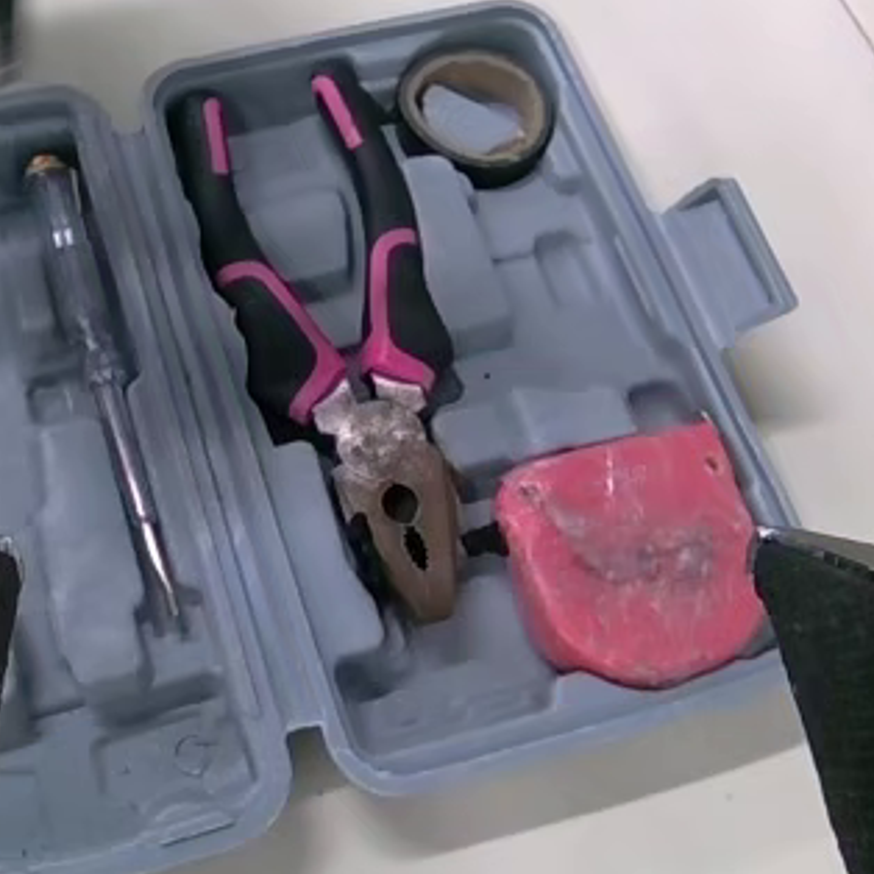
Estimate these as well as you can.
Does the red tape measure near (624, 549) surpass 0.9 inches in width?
yes
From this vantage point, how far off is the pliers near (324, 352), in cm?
About 26.2 centimetres from the camera.
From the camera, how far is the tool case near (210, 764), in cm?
22.9 centimetres, roughly.
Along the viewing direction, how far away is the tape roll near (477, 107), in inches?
Roughly 12.0 inches from the viewpoint.
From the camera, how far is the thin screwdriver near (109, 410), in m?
It's roughly 0.260 metres from the lens.
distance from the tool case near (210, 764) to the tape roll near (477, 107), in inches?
My estimate is 7.6 inches.
